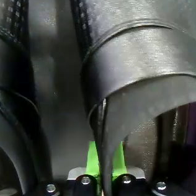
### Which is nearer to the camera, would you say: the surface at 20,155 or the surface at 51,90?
The surface at 20,155.

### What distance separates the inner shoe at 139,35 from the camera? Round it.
10 cm.

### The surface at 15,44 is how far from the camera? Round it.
10 cm.

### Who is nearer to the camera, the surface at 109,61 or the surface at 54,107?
The surface at 109,61.

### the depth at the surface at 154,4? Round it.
10 cm.

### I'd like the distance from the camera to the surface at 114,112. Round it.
10 cm.

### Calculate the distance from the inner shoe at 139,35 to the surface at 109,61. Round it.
2 cm.

